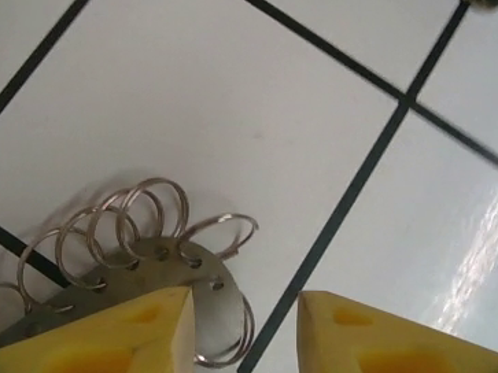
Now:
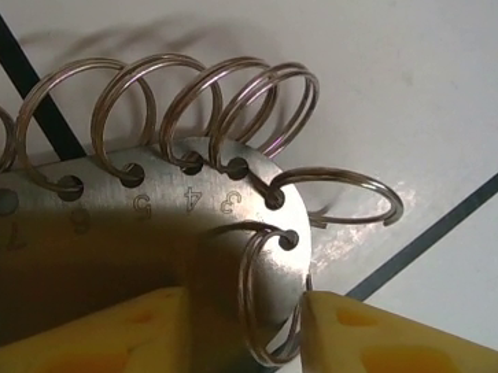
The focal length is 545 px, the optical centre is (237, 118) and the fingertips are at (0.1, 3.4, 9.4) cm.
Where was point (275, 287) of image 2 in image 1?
[214, 318]
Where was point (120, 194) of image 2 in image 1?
[93, 299]
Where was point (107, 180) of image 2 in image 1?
[83, 294]
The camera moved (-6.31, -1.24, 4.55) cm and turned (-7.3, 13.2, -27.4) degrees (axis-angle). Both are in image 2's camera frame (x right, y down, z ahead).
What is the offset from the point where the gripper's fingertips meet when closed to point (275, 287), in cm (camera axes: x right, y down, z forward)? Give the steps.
Match in image 1: (214, 318)
Lens distortion: small
With the camera's turn undone = (214, 318) rotated by (7.3, -13.2, 27.4) degrees = (16, 190)
Disparity in x = 16 − 275 = -259 px
Pixels from centre = 16 − 237 = -221 px
Depth = (focal length × move right − pixels from centre × move ahead) / disparity = (545 × (-6.31) − (-221) × 4.55) / (-259) = (-3438.95 − (-1005.55)) / (-259) = -2433.4 / (-259) = 9.4 cm
Right of the camera = (x − centre x) × depth / focal length = (275 − 237) × 9.4 / 545 = 0.7 cm
Down from the camera = (y − centre y) × depth / focal length = (287 − 118) × 9.4 / 545 = 2.9 cm
From the fingertips = (right, down, depth) − fingertips = (0.7, 2.9, 9.4) − (0.1, 3.4, 9.4) = (0.6, -0.5, 0.0) cm
Between the fingers? yes
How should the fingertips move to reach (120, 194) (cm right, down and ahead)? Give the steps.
Match in image 1: (93, 299)
Lens distortion: small
With the camera's turn undone = (93, 299) rotated by (7.3, -13.2, 27.4) degrees = (-101, 119)
Disparity in x = -101 − 120 = -221 px
Pixels from centre = -101 − 237 = -338 px
Depth = (focal length × move right − pixels from centre × move ahead) / disparity = (545 × (-6.31) − (-338) × 4.55) / (-221) = (-3438.95 − (-1537.9)) / (-221) = -1901.05 / (-221) = 8.6 cm
Right of the camera = (x − centre x) × depth / focal length = (120 − 237) × 8.6 / 545 = -1.8 cm
Down from the camera = (y − centre y) × depth / focal length = (194 − 118) × 8.6 / 545 = 1.2 cm
From the fingertips = (right, down, depth) − fingertips = (-1.8, 1.2, 8.6) − (0.1, 3.4, 9.4) = (-1.9, -2.2, -0.8) cm
Between the fingers? no
